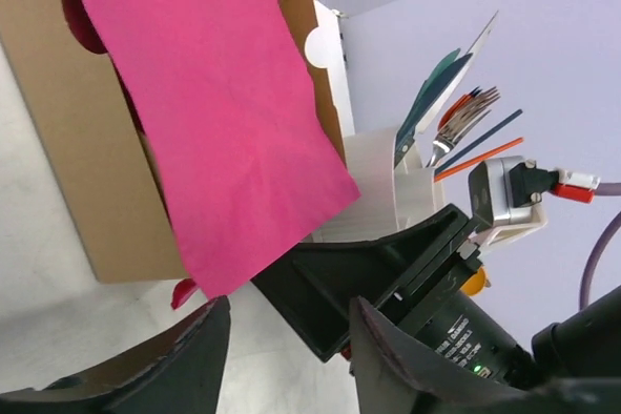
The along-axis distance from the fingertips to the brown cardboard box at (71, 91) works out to 6.6 cm.
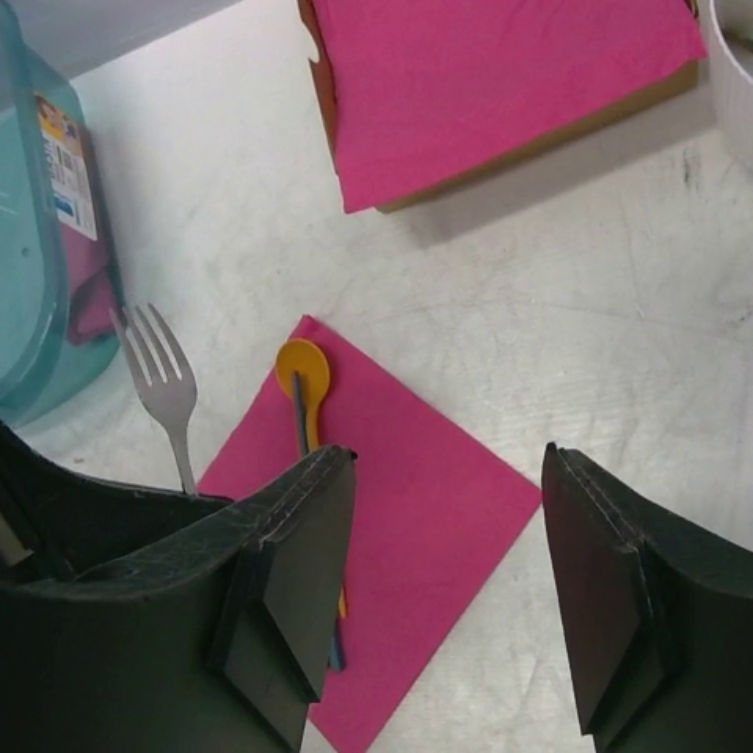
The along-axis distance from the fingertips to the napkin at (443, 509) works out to 9.4 cm.
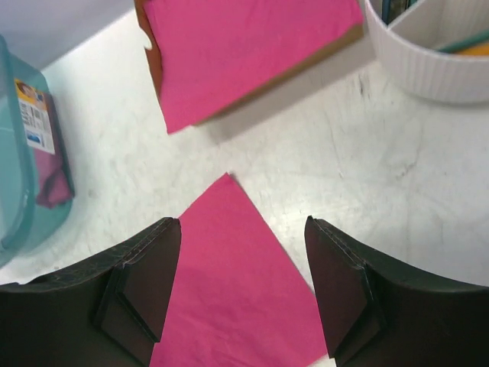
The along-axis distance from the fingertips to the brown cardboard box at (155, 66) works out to 23.3 cm.
